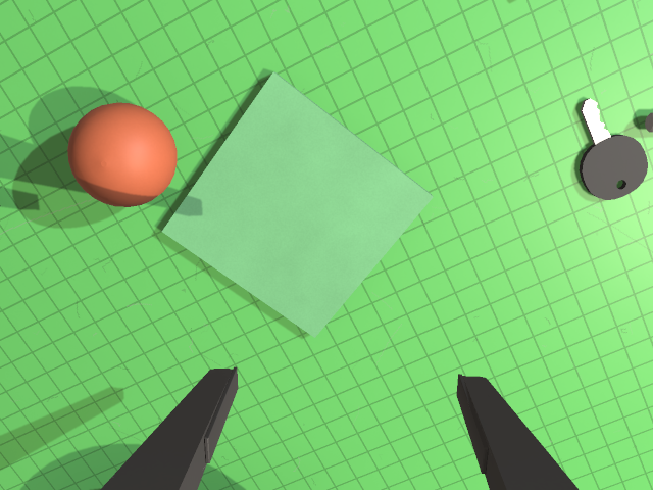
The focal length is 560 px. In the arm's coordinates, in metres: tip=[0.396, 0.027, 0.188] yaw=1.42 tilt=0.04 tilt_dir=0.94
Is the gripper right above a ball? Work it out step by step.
Ball: at (122, 154)
Where the gripper would land: (342, 253)
Gap right in the image ≈ -0.079 m
Gap up in the image ≈ 0.047 m
Image right, in the arm's axes = (cos(yaw), sin(yaw)) = (cos(1.42), sin(1.42)) = (0.150, 0.989)
Image up, in the arm's axes = (-sin(yaw), cos(yaw)) = (-0.989, 0.150)
Move = gap right × image right + gap up × image up = -0.079 × (0.150, 0.989) + 0.047 × (-0.989, 0.150) = (-0.058, -0.071) m
Target = tip + move = (0.396, 0.027) + (-0.058, -0.071) = (0.338, -0.044) m
Distance to move = √((-0.058)² + (-0.071)²) = 0.092 m
Lined up (within 0.02 m)? 0.092 ≥ 0.02, so no
